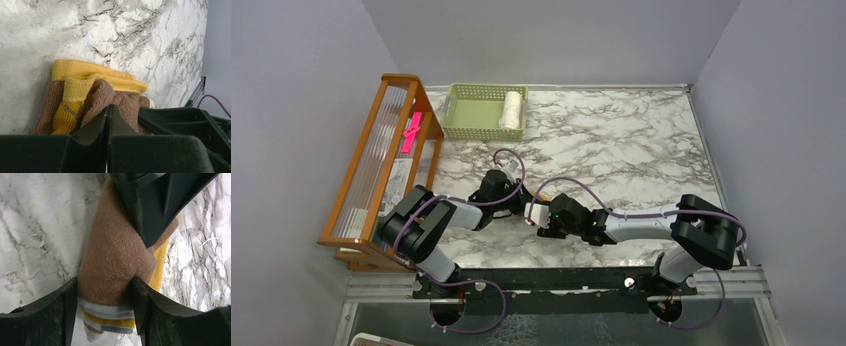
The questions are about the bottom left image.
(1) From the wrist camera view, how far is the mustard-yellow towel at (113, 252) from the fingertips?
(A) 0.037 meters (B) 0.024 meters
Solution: A
